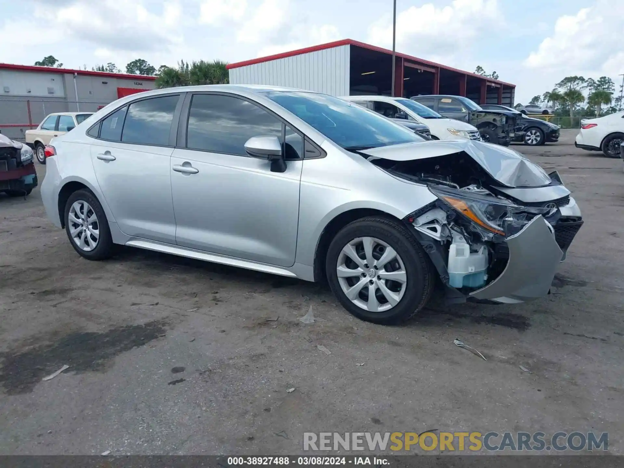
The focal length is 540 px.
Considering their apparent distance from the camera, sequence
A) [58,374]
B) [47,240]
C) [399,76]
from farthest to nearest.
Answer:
[399,76] > [47,240] > [58,374]

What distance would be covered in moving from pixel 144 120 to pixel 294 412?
331 cm

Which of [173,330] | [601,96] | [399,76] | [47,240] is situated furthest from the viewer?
[601,96]

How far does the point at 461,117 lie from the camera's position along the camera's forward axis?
1712 centimetres

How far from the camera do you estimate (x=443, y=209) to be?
11.5 feet

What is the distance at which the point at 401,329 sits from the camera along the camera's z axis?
3.80 meters

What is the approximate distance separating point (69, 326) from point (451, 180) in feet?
10.0

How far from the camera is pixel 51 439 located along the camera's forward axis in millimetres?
2607

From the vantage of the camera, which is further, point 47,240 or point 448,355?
point 47,240

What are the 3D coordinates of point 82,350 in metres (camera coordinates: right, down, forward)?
(-1.52, 0.77, 3.54)

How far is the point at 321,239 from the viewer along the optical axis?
3.98 metres

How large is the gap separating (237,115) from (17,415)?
269cm

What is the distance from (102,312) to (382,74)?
113 ft

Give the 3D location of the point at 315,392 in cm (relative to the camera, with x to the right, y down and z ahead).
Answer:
(2, 89, 300)

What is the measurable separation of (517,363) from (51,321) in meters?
3.31

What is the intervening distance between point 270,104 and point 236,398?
2356mm

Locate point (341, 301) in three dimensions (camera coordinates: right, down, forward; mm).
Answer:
(217, 500, 3986)

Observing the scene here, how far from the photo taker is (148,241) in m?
4.99

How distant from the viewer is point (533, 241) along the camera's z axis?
337cm

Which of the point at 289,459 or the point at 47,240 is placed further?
the point at 47,240

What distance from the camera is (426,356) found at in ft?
11.2

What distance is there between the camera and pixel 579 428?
2652mm
